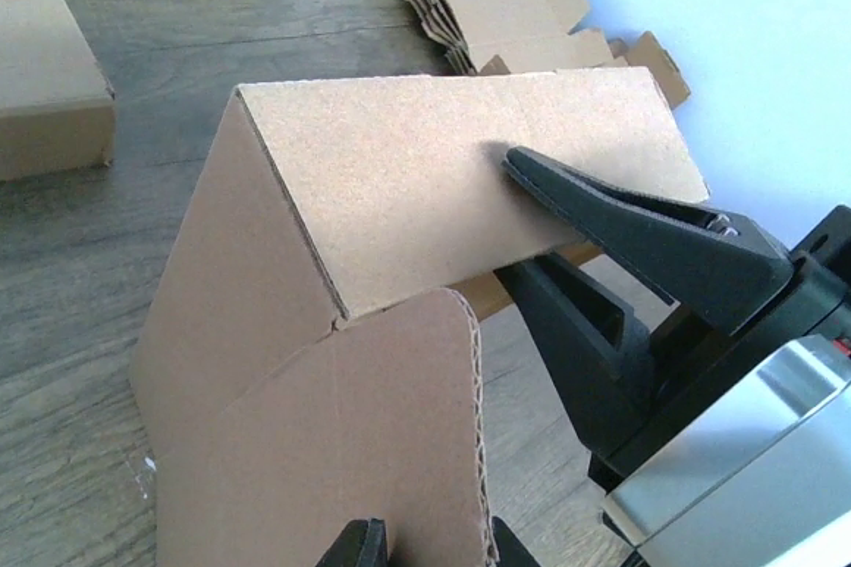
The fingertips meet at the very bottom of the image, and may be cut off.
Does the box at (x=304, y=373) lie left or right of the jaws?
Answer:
Left, judging by the image.
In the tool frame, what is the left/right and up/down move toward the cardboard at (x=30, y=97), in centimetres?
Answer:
To center the cardboard at (x=30, y=97) on the tool axis, the gripper moves 20.8 centimetres to the left and 6.2 centimetres up.
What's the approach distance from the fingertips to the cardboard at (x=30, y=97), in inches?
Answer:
Still 10.0 inches.
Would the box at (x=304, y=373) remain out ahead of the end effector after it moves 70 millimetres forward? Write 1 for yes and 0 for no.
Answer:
0
